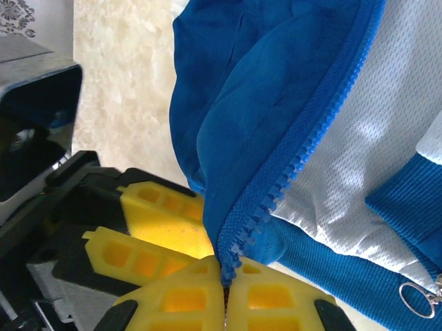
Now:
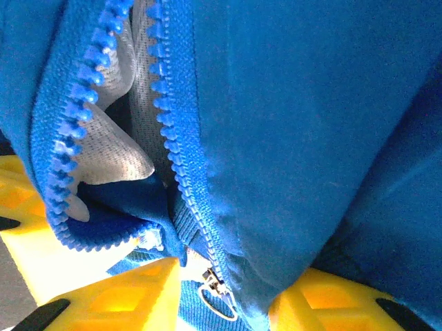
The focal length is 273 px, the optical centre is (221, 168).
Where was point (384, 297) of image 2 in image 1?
on the gripper
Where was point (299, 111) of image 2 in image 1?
out of view
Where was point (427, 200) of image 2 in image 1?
out of view
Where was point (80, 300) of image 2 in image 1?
on the gripper
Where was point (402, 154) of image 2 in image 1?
out of view
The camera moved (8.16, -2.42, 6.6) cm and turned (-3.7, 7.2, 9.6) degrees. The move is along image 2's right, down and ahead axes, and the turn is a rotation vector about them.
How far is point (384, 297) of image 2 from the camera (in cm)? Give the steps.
Same point in image 1: it moves with the camera, so can't triangulate
Depth by eye ≈ 6.4 cm
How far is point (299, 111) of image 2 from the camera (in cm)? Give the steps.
Same point in image 1: out of view, so can't triangulate
Depth by eye ≈ 5.8 cm
